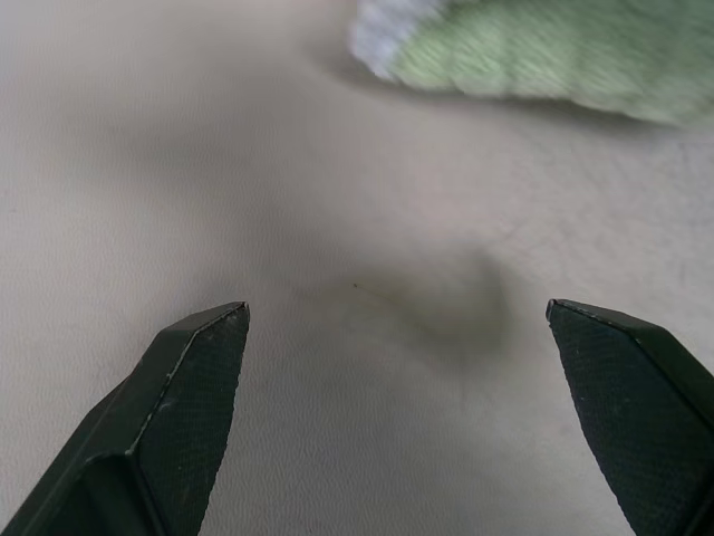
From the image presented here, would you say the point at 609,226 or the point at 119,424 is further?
the point at 609,226

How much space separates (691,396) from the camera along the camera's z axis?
61 mm

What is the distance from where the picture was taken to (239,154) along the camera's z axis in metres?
0.13

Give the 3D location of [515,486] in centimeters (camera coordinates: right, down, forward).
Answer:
(3.8, 5.2, 10.5)

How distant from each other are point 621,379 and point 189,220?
110mm

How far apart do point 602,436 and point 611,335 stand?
0.062 ft

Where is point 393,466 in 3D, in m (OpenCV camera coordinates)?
(0.009, 0.047, 0.106)

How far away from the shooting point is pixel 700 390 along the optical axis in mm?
63

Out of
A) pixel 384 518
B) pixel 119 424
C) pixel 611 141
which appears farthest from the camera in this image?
pixel 611 141

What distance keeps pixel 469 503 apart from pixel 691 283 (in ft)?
0.30

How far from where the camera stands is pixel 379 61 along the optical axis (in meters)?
0.13

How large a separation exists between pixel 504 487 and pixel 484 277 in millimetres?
54

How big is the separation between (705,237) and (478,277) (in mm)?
75

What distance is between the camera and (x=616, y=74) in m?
0.12

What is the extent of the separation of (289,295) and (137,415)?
0.199ft

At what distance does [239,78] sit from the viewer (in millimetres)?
139

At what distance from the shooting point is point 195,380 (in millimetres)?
72

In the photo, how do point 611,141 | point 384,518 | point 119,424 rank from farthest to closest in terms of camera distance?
point 611,141 > point 384,518 > point 119,424

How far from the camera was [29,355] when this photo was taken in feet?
0.36

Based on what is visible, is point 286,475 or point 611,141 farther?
point 611,141

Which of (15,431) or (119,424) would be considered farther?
(15,431)

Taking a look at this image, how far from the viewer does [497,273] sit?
0.13 m

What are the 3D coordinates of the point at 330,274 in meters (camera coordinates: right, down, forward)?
(-0.007, 0.001, 0.121)
